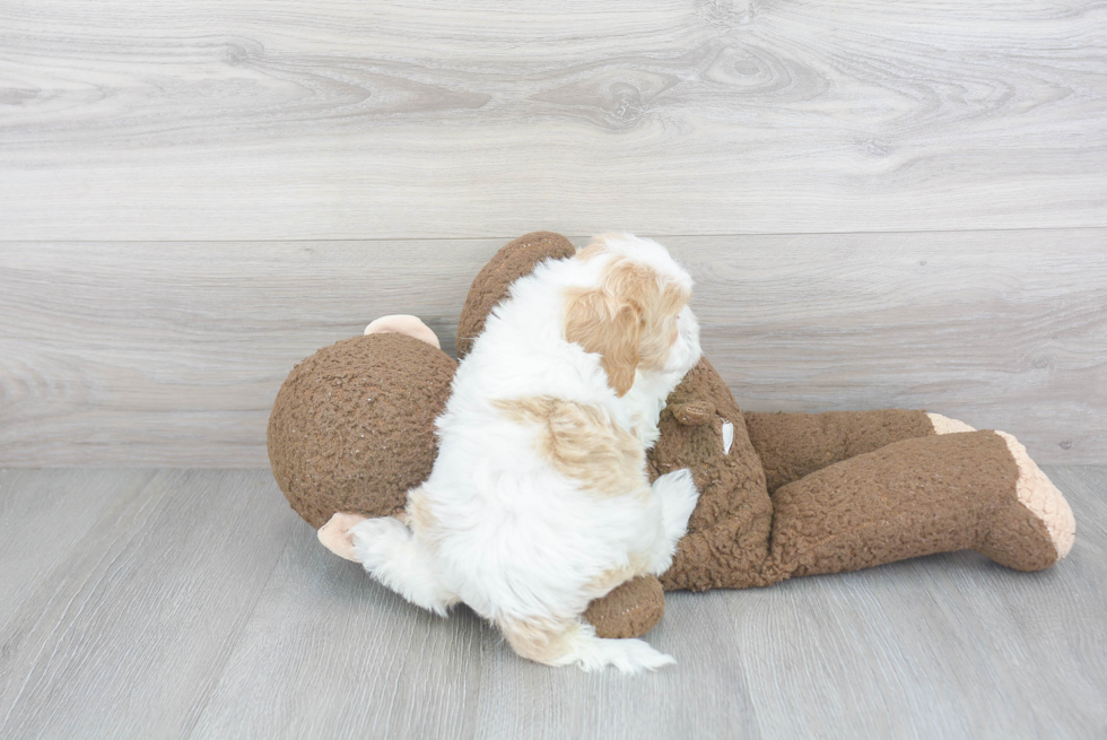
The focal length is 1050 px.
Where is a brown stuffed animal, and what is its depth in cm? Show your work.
Pixel: (755, 481)
Endpoints: (275, 414), (1071, 521)
Span in the image = √((1071 − 275)² + (521 − 414)²) = 803 px
Actual span ≈ 56.0 cm
Distance = focal length × actual span ÷ span in the image = 1050 × 56.0 ÷ 803 = 73.2 cm
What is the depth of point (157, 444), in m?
0.91
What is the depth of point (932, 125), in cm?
78.5
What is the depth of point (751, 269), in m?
0.82
